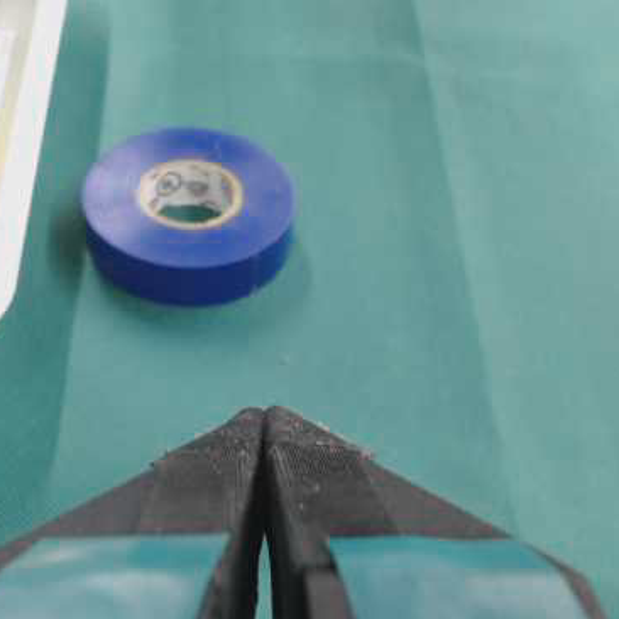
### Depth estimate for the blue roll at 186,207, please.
It's 38.3cm away.

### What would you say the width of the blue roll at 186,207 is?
I'd estimate 6.8cm.

